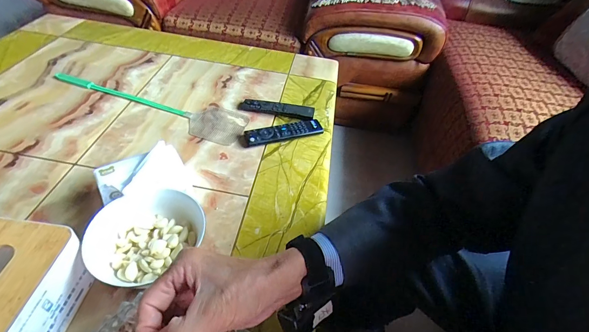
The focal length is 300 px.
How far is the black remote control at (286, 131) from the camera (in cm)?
62.9
